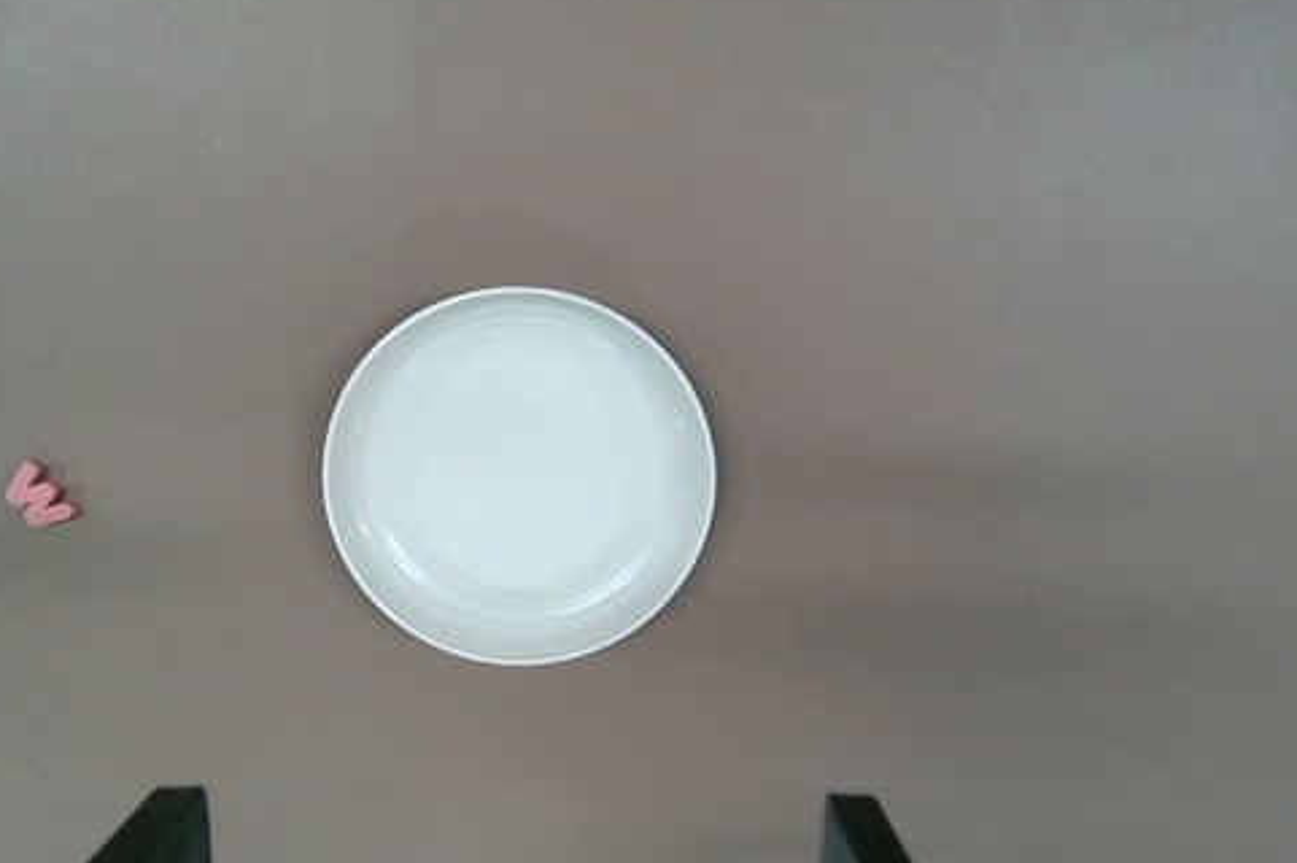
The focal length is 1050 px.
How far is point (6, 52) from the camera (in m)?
0.498
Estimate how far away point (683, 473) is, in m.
0.540
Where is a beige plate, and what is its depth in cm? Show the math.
Pixel: (519, 475)
Edge pixels: (322, 475), (715, 475)
Size in pixels = 715 − 322 = 393 px
Actual size ≈ 20.0 cm
Distance = focal length × actual size ÷ size in pixels = 1050 × 20.0 ÷ 393 = 53.4 cm
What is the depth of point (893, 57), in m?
0.509
